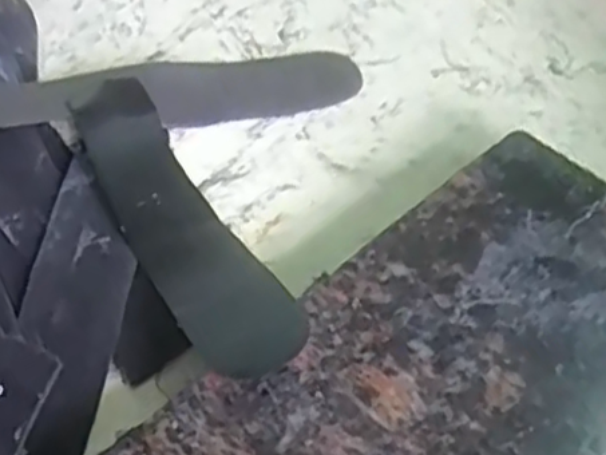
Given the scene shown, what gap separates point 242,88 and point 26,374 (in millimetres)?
186

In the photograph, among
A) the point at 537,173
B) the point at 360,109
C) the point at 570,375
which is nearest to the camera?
the point at 570,375

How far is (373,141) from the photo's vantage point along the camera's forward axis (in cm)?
36.7

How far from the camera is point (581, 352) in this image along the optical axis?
0.273 metres

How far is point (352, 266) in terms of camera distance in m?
0.295

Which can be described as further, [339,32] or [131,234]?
[339,32]

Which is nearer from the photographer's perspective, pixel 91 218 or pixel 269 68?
pixel 91 218

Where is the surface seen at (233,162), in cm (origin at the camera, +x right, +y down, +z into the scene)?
(-2.9, -2.7, 35.9)

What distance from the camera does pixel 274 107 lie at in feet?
1.247

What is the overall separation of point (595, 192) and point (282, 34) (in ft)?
0.565

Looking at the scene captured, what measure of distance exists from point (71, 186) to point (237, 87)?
0.093 m

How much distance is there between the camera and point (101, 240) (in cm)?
32.4

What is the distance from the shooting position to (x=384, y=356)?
0.899ft

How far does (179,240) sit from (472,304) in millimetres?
111

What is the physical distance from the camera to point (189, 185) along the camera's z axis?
350 millimetres

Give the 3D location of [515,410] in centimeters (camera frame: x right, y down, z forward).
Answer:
(6.4, 5.5, 26.1)

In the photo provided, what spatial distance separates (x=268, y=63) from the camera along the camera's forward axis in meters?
0.402

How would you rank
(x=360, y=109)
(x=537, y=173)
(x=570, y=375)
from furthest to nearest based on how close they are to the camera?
(x=360, y=109) → (x=537, y=173) → (x=570, y=375)

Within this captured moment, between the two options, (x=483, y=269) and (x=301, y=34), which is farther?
(x=301, y=34)

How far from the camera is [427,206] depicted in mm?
312

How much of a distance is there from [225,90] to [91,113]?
60mm

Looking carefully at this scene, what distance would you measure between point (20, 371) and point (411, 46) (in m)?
0.240

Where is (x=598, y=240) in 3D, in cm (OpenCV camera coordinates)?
(10.2, 0.4, 30.0)
